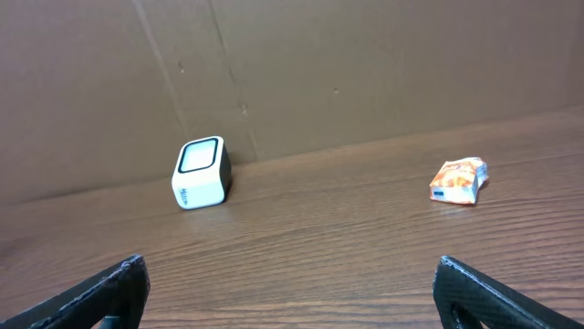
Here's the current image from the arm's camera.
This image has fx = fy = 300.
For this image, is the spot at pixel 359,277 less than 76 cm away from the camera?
Yes
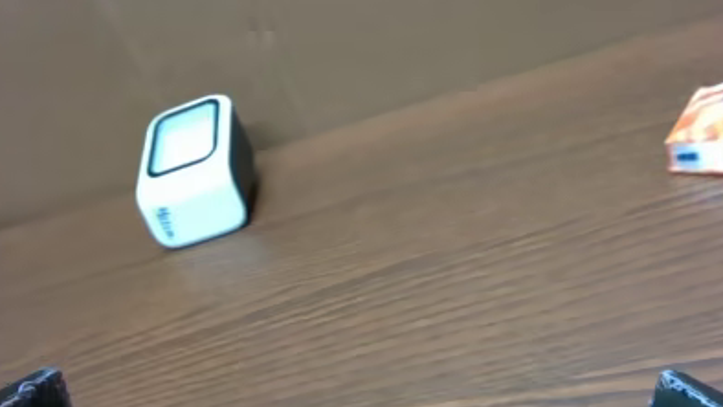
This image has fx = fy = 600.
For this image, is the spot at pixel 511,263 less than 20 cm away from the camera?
No
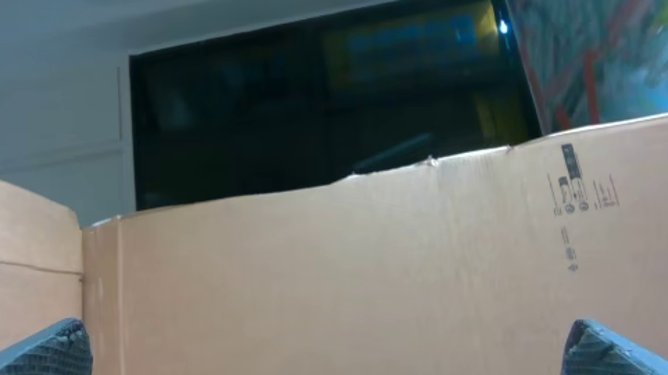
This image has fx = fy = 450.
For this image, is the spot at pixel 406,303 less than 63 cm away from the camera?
No
